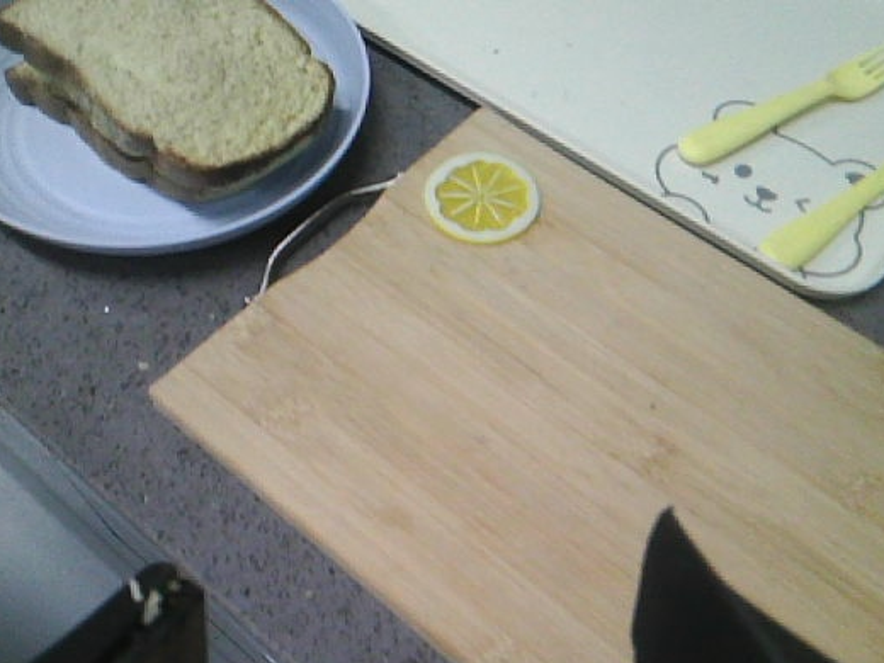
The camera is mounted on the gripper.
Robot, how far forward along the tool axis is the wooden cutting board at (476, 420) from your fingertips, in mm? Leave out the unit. 235
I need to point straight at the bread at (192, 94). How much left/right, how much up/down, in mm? left 102 / up 61
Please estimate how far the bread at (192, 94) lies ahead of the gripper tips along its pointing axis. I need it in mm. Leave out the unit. 323
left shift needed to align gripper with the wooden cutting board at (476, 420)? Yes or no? no
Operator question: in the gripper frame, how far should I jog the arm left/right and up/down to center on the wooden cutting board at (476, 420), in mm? right 29 / down 69
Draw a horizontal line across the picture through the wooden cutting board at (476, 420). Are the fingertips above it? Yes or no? no
